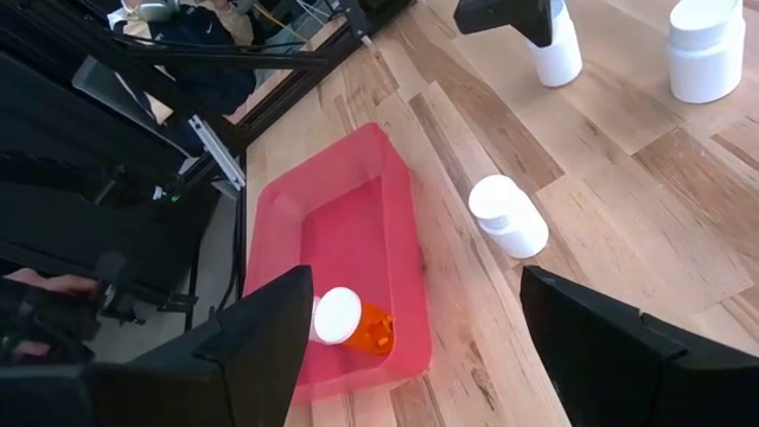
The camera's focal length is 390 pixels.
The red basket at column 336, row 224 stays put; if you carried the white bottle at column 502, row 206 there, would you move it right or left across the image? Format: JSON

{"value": "left"}

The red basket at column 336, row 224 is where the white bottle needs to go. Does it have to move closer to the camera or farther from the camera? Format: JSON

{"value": "farther"}

